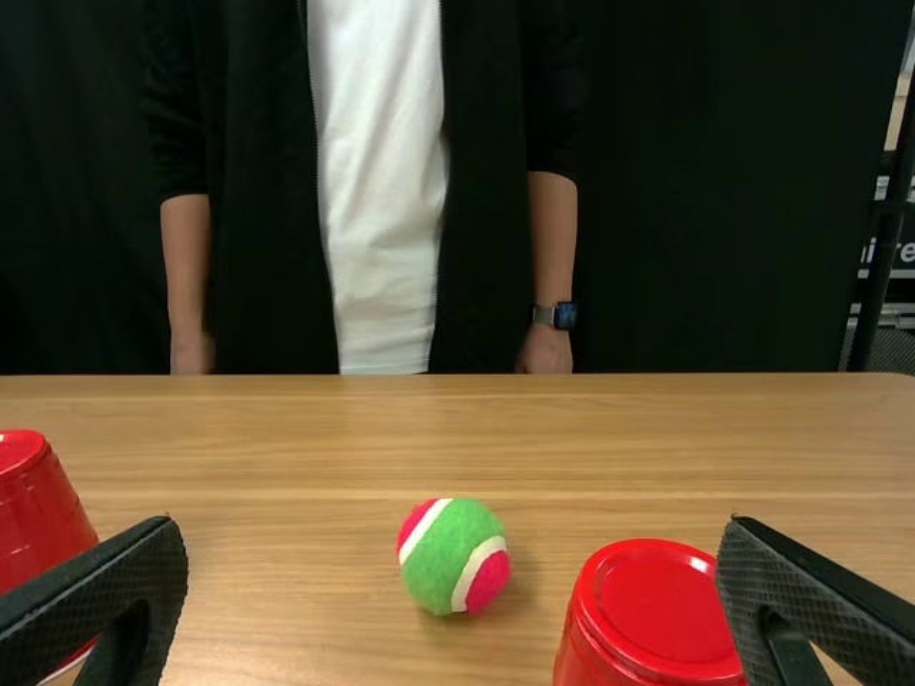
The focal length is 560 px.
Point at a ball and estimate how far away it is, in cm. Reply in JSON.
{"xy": [455, 568], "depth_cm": 29.5}
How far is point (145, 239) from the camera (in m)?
0.784
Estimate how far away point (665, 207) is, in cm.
81.5
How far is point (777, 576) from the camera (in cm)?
7.7
